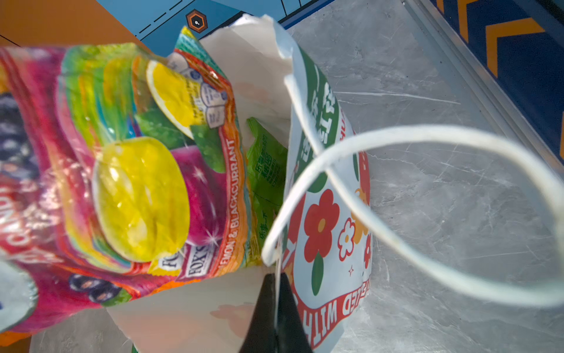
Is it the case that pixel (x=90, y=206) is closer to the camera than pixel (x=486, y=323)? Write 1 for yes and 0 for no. 1
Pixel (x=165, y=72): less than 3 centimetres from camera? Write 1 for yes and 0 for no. 0
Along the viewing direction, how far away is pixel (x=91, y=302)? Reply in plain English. Roughly 8.9 centimetres.
